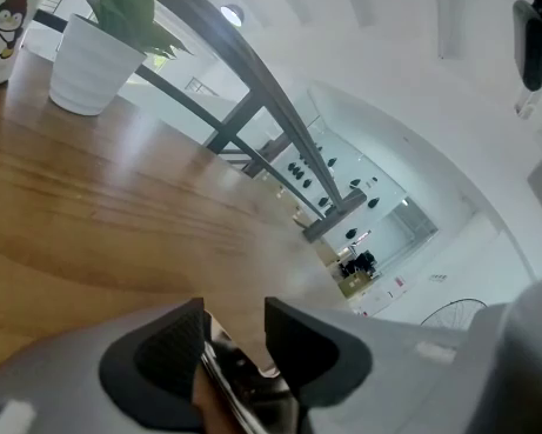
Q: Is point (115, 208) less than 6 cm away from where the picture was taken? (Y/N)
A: N
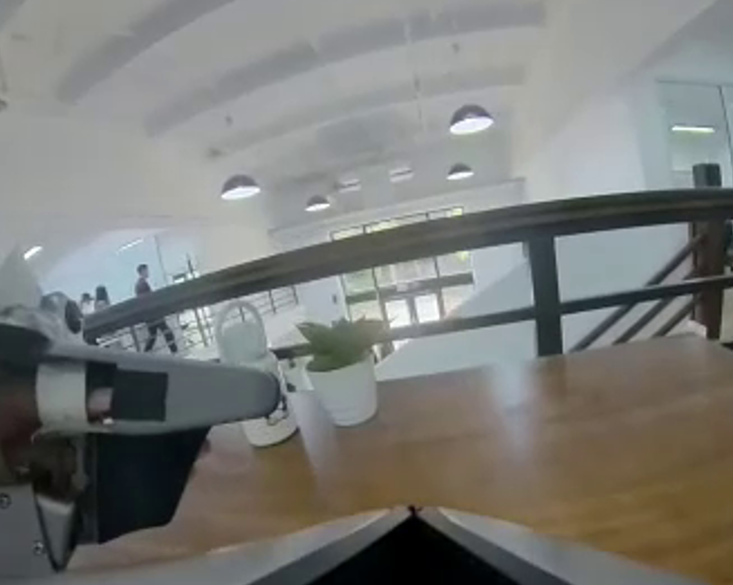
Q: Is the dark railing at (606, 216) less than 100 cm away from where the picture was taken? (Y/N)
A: Y
